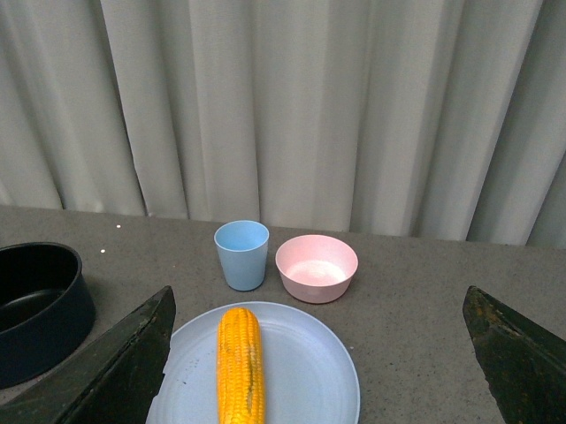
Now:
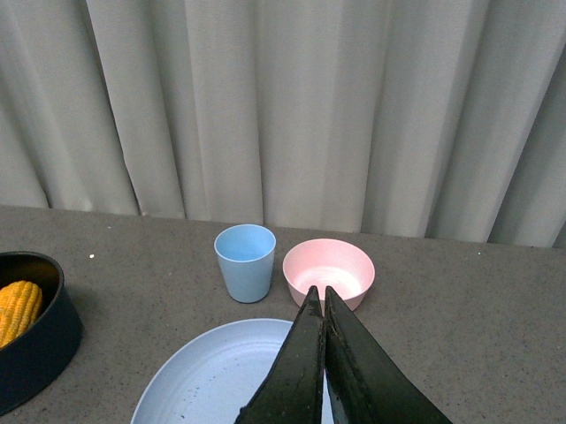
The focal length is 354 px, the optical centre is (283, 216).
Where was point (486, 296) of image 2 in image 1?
[461, 286]
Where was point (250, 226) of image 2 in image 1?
[247, 222]
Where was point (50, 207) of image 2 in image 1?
[64, 208]
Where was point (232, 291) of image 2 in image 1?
[229, 280]
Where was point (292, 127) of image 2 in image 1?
[285, 135]
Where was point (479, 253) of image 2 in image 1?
[457, 249]
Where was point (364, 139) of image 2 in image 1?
[350, 145]
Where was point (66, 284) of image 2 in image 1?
[80, 275]
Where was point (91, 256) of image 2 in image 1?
[102, 251]
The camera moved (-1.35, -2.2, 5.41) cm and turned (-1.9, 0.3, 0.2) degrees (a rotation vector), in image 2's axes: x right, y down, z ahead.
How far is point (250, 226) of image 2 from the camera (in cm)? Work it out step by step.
Same point in image 1: (247, 222)
Lens distortion: small
With the camera's turn undone = (247, 222) rotated by (1.9, -0.3, -0.2) degrees = (245, 210)
Disparity in y = 210 - 226 = -16 px
Pixels from centre = 210 - 216 = -6 px
Depth = (focal length × move down - pixels from centre × move ahead) / disparity = (354 × (-2.2) - (-6) × 5.41) / (-16) = (-778.8 - (-32.46)) / (-16) = -746.34 / (-16) = 46.6 cm
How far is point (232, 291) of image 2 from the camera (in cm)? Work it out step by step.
Same point in image 1: (229, 280)
Lens distortion: small
With the camera's turn undone = (229, 280) rotated by (1.9, -0.3, -0.2) degrees = (228, 268)
Disparity in y = 268 - 291 = -23 px
Pixels from centre = 268 - 216 = 52 px
Depth = (focal length × move down - pixels from centre × move ahead) / disparity = (354 × (-2.2) - 52 × 5.41) / (-23) = (-778.8 - 281.32) / (-23) = -1060.12 / (-23) = 46.1 cm
